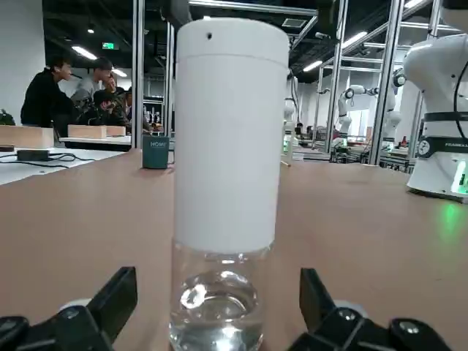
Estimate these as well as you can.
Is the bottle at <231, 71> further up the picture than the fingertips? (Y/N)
Y
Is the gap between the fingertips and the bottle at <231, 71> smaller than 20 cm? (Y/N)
Y
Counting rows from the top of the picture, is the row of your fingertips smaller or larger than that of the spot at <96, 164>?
larger
